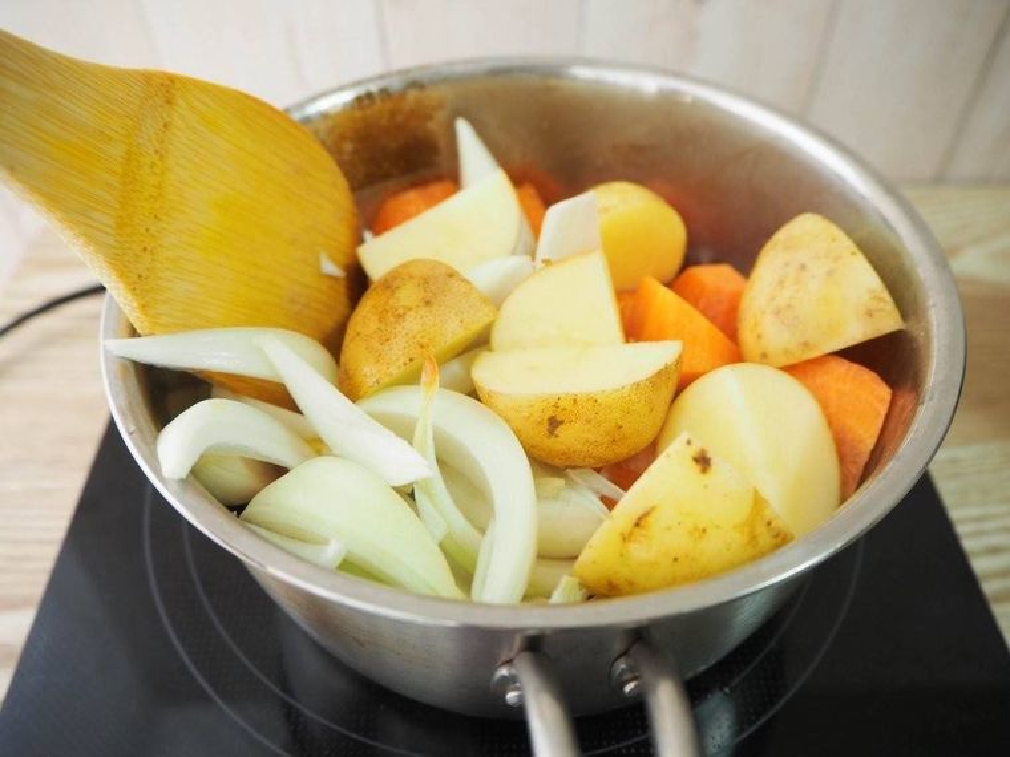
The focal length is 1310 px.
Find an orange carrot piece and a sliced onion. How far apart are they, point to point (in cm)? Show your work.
Orange carrot piece: at (847, 409), depth ≈ 32.8 cm
Sliced onion: at (222, 351), depth ≈ 31.4 cm
Difference across the image ≈ 15.4 cm
Depth difference = 32.8 - 31.4 = 1.4 cm
Total distance = √(difference across the image² + depth difference²) = √(15.4² + 1.4²) = 15.5 cm
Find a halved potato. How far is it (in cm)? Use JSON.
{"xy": [681, 526], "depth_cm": 28.0}
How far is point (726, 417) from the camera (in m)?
0.313
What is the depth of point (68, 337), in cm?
41.6
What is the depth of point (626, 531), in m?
0.281
